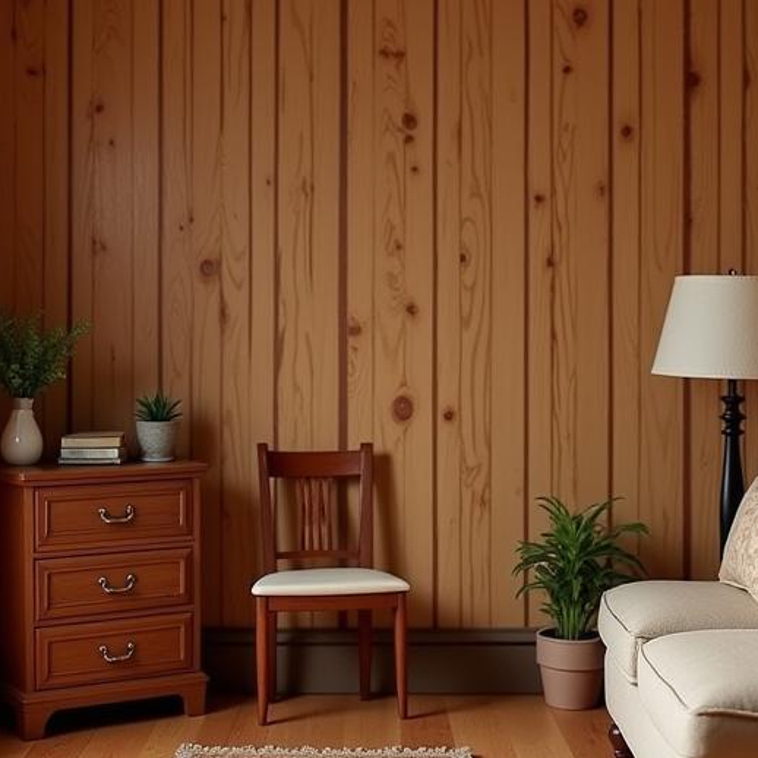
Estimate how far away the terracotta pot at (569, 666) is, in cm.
485.2
